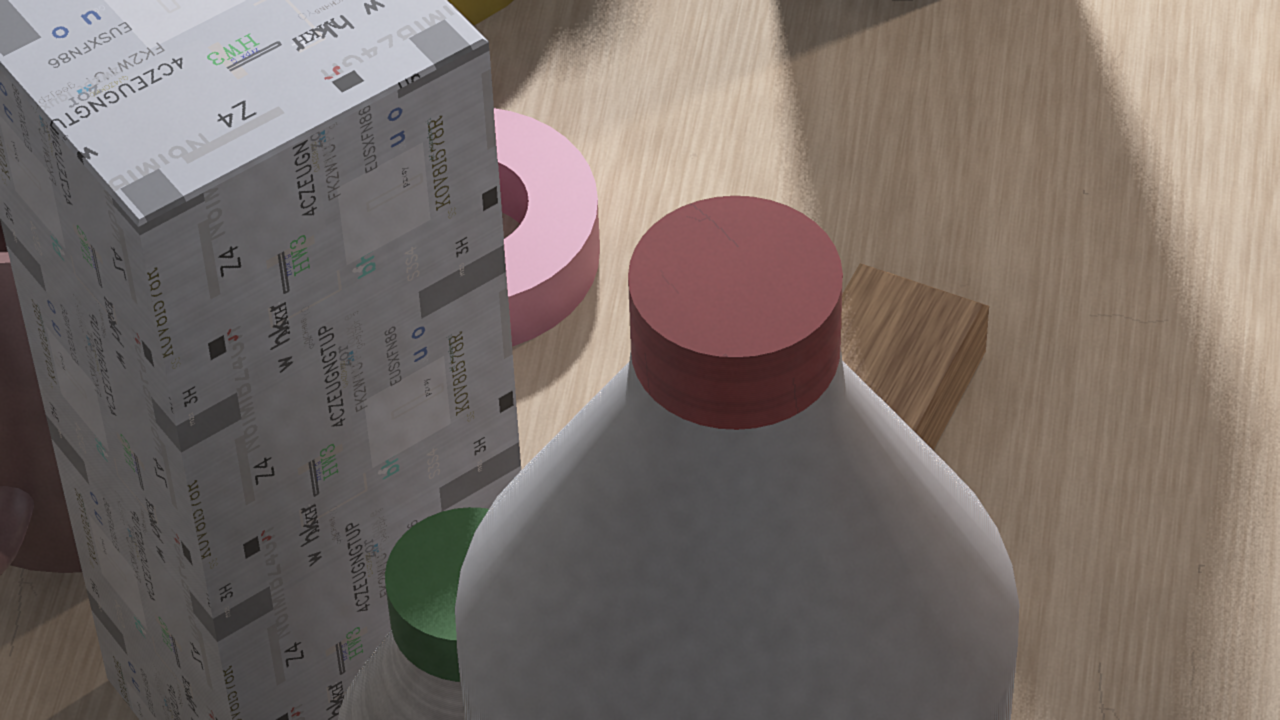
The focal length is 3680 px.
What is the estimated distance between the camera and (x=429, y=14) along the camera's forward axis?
68.1 centimetres

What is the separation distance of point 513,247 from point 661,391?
39.5 cm

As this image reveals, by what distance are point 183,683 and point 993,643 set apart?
0.904 ft

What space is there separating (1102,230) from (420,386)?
0.259 metres

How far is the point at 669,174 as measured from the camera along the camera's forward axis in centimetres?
94.9

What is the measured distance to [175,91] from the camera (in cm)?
67.0

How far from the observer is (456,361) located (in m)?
0.736

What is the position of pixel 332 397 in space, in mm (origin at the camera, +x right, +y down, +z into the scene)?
(-60, 7, 718)

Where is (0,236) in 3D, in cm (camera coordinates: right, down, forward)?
(-15.7, -3.0, 90.3)

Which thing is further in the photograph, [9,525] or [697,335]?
[9,525]

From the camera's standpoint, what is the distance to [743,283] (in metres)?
0.512

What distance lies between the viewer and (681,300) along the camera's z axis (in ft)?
1.674

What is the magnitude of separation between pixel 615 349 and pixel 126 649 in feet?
0.517

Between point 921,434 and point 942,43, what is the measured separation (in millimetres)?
149

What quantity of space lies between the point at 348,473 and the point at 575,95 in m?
0.252

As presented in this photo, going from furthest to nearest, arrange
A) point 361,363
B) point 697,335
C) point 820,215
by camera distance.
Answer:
point 820,215 → point 361,363 → point 697,335

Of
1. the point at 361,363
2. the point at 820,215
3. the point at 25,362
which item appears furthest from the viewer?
the point at 820,215

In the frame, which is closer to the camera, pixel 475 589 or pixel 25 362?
pixel 475 589

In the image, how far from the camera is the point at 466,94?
683 millimetres

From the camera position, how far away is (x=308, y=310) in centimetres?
69.5

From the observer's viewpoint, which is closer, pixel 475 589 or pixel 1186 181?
pixel 475 589

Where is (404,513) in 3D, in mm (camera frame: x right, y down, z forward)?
(-49, 32, 759)

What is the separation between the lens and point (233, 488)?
28.21 inches
